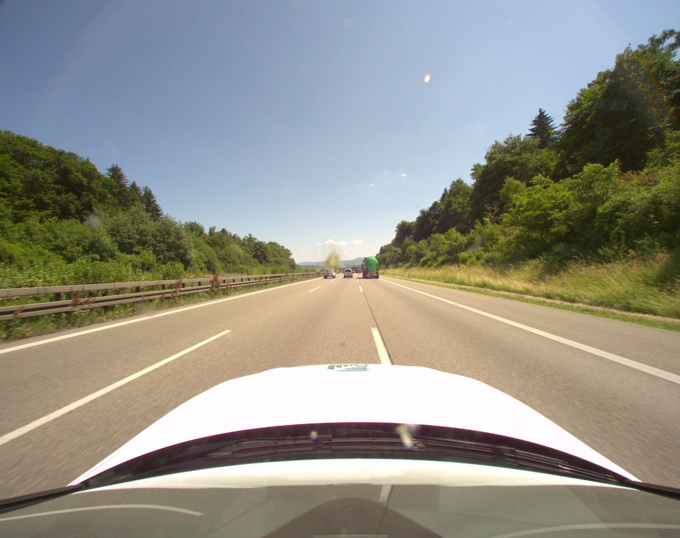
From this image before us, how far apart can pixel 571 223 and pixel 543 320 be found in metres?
16.6

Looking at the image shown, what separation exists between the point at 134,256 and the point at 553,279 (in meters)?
55.2

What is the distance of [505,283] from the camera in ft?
55.8

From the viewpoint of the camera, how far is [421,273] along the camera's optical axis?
1692 inches

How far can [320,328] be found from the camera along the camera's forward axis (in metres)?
6.51

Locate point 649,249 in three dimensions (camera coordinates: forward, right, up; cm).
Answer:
(1135, 1361, 78)

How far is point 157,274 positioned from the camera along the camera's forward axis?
11.1 meters

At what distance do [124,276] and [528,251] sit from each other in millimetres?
25329

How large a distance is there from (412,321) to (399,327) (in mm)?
897

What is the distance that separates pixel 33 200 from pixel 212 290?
54.9 meters

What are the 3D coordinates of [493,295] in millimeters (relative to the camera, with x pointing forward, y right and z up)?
(13910, 8122, -1507)

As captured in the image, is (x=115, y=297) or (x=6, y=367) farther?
(x=115, y=297)

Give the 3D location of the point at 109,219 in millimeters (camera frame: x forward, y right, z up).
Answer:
(43853, -40496, 8180)

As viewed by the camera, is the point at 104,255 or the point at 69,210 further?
the point at 69,210

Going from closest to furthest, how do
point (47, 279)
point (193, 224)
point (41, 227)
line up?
point (47, 279) → point (41, 227) → point (193, 224)

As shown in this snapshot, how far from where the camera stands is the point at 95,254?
1533 inches

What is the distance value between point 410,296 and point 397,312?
17.2ft

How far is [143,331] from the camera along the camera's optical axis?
641 cm

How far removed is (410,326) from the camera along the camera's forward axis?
21.7 ft

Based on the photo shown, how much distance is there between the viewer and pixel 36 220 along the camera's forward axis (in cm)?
3498

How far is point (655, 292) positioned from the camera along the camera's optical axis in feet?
29.4

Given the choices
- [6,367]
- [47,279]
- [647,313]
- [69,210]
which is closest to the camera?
[6,367]

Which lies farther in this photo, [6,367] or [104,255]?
[104,255]
